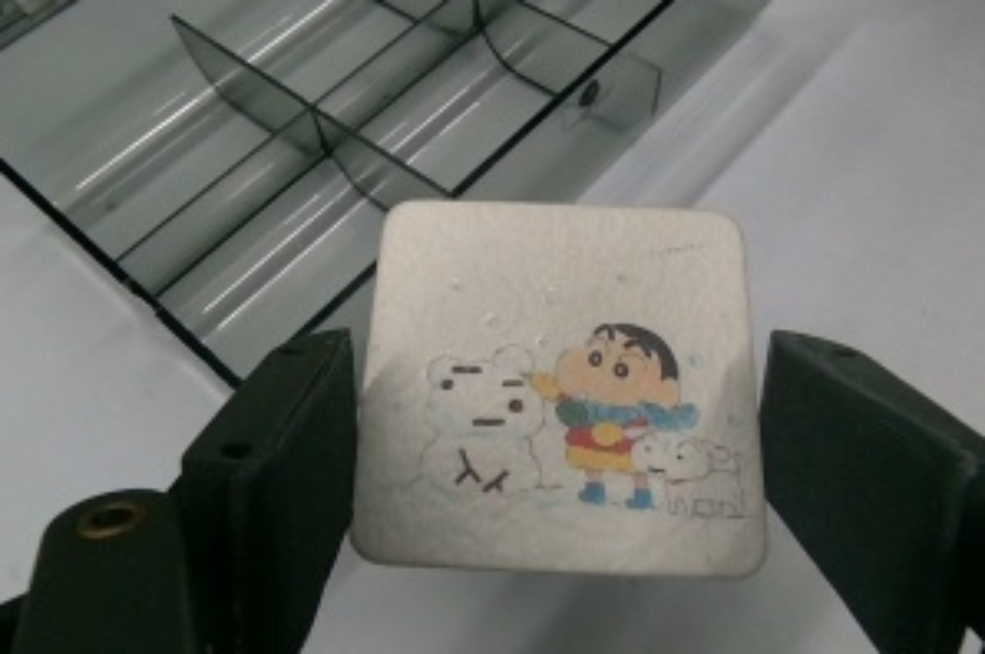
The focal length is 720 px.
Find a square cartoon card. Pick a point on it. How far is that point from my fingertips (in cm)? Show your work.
Where the fingertips would meet: at (570, 424), depth: about 11.4 cm
Square cartoon card: at (560, 457), depth: about 9.1 cm
Ahead = object depth - fingertip depth = 9.1 - 11.4 = -2.3 cm
Right of the fingertips: about -0.3 cm
Down from the fingertips: about 0.3 cm
Distance = sqrt(ahead^2 + right^2 + down^2) = sqrt((-2.3)^2 + (-0.3)^2 + 0.3^2) = 2.3 cm
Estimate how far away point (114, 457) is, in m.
0.16
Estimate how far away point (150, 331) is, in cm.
17.9
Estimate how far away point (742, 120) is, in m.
0.20
